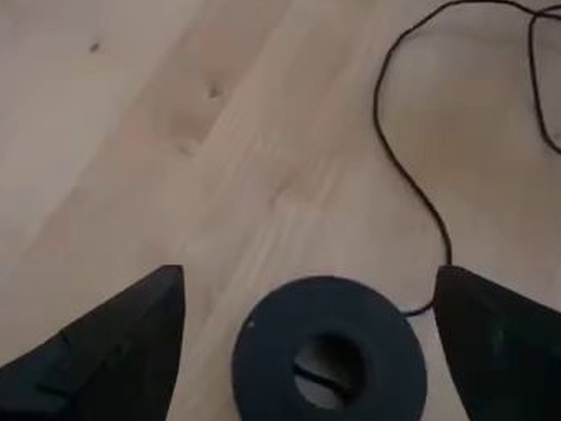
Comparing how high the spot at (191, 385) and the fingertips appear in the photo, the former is lower.
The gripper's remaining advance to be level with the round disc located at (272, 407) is 2.0 inches.
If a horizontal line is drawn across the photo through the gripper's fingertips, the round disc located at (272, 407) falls below it.
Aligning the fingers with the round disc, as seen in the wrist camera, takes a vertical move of 3.0 inches down.
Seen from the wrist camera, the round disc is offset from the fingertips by 0.2 inches to the left.
